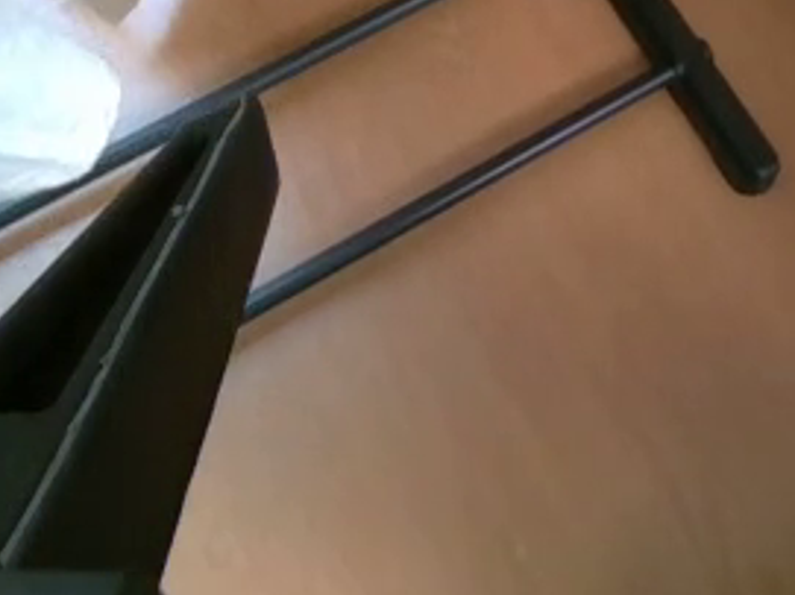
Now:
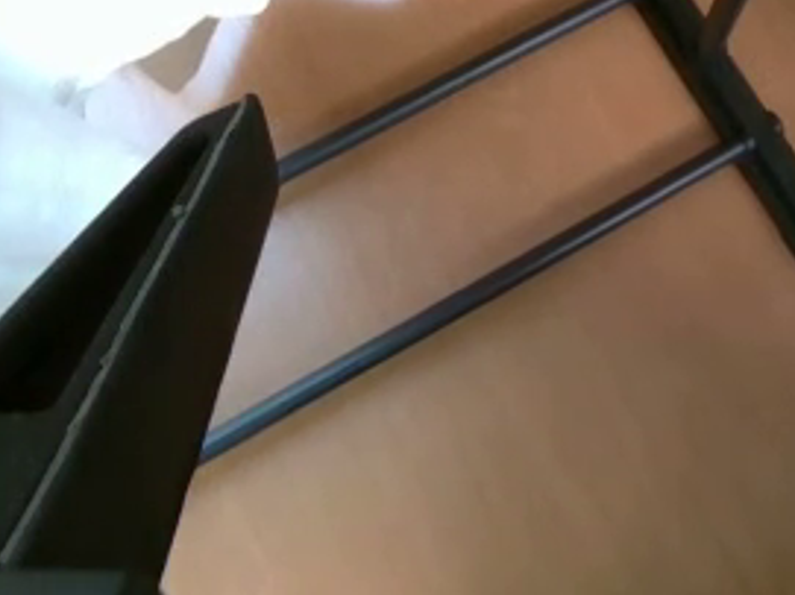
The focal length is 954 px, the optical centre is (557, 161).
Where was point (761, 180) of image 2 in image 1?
[691, 103]
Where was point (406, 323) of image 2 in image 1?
[342, 243]
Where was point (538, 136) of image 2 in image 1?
[474, 65]
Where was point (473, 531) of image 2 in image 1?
[407, 443]
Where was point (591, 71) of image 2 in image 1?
[526, 4]
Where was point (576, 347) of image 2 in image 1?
[509, 266]
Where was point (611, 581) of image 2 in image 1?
[542, 489]
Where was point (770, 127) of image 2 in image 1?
[699, 53]
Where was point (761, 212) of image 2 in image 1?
[691, 136]
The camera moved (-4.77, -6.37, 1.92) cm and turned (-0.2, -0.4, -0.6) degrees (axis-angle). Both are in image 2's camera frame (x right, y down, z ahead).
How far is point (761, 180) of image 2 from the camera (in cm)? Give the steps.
Match in image 1: (691, 103)
Lens distortion: small
With the camera's turn undone = (691, 103) rotated by (0.2, 0.4, 0.6) degrees = (698, 101)
Shift in y = 101 − 180 = -79 px
Pixels from centre = 101 − 161 = -60 px
Depth = (focal length × move down − pixels from centre × move ahead) ÷ shift = (954 × (-6.37) − (-60) × 1.92) ÷ (-79) = (-6076.98 − (-115.2)) ÷ (-79) = -5961.78 ÷ (-79) = 75.5 cm
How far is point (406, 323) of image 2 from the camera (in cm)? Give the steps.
Match in image 1: (342, 243)
Lens distortion: small
With the camera's turn undone = (342, 243) rotated by (0.2, 0.4, 0.6) degrees = (348, 237)
Shift in y = 237 − 323 = -86 px
Pixels from centre = 237 − 161 = 76 px
Depth = (focal length × move down − pixels from centre × move ahead) ÷ shift = (954 × (-6.37) − 76 × 1.92) ÷ (-86) = (-6076.98 − 145.92) ÷ (-86) = -6222.9 ÷ (-86) = 72.4 cm
